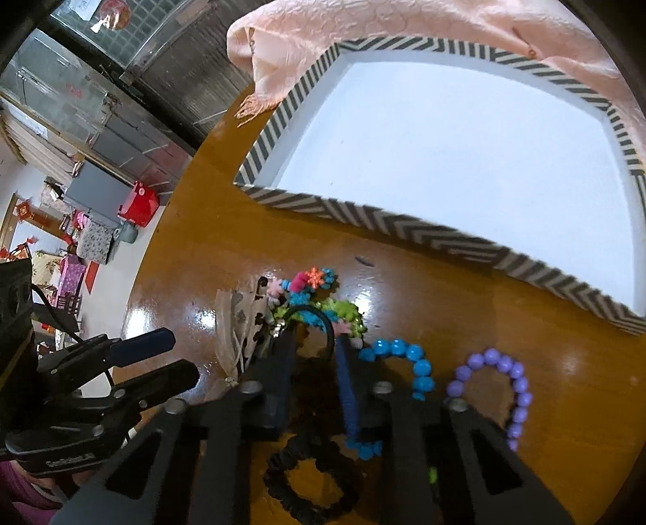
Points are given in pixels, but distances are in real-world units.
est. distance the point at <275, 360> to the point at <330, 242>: 4in.
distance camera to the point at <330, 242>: 7in.
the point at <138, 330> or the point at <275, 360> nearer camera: The point at <275, 360>.
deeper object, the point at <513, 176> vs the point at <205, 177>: The point at <205, 177>.
